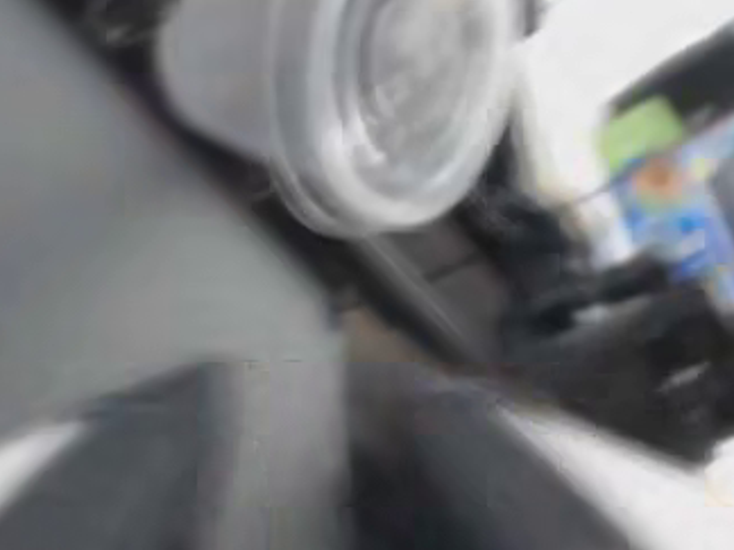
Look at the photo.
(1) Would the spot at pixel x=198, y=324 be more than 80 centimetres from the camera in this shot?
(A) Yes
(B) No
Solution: B
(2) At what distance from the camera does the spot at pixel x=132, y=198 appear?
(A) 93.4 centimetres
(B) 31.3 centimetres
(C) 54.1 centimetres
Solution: C
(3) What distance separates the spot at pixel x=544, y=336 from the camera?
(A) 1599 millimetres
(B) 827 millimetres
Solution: B
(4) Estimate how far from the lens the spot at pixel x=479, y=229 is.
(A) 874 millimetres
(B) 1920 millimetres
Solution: A
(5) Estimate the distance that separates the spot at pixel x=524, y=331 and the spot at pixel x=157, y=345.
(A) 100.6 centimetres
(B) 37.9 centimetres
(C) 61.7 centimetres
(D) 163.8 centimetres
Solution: B
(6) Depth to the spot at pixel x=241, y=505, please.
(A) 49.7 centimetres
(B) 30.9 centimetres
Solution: A
